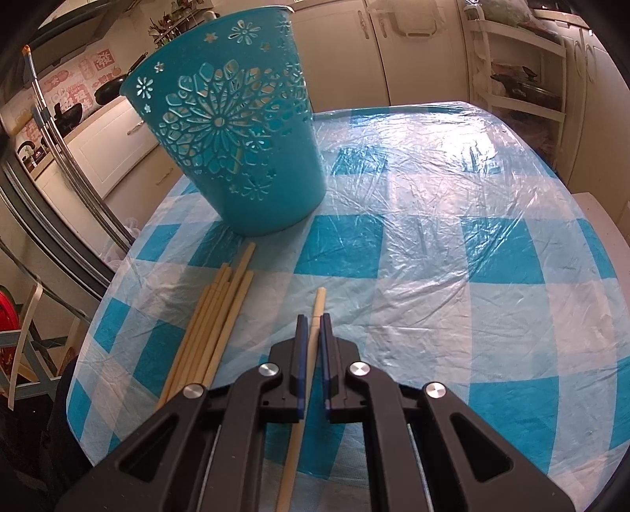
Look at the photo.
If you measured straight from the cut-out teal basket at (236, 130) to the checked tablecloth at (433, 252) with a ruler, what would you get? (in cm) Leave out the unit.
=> 13.9
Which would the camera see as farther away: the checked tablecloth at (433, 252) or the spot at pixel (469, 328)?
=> checked tablecloth at (433, 252)
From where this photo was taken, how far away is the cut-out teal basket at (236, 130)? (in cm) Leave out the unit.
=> 11.9
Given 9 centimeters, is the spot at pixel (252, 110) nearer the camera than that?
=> nope
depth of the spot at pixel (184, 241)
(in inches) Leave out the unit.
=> 8.9
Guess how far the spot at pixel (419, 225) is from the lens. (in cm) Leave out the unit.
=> 15.4
